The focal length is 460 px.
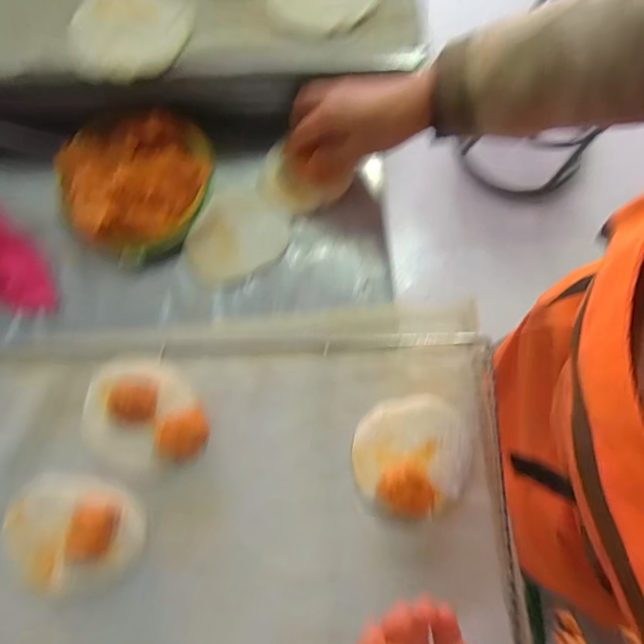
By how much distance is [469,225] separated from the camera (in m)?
1.28

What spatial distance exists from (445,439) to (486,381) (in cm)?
6.7

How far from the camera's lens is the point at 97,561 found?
14.00 inches

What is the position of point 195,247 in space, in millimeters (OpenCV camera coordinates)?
(-115, -68, 417)

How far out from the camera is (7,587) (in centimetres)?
35.4

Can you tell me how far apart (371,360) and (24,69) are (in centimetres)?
38.9

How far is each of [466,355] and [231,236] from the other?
0.24 meters

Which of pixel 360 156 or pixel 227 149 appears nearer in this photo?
pixel 360 156

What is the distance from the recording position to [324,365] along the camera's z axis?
1.342 ft

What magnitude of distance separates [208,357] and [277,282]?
9.4 cm

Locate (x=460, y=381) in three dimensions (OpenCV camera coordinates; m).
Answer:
(0.123, 0.052, 0.405)

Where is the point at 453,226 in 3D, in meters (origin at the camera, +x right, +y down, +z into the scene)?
(0.370, -0.270, 1.289)

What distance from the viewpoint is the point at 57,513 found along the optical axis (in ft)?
1.21

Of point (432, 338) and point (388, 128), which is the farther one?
point (432, 338)

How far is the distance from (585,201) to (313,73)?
3.521 ft

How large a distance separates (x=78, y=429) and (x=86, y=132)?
27.6cm

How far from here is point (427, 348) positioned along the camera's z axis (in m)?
0.41

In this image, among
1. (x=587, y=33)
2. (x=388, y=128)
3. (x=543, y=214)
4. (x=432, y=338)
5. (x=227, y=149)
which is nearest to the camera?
(x=587, y=33)

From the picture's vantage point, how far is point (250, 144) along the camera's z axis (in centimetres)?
47.9

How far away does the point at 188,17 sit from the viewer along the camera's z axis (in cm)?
39.7

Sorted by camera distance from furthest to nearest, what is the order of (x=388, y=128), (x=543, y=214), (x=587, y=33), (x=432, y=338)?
(x=543, y=214)
(x=432, y=338)
(x=388, y=128)
(x=587, y=33)

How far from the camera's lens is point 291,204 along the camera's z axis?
17.54 inches

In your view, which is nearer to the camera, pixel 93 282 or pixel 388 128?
pixel 388 128
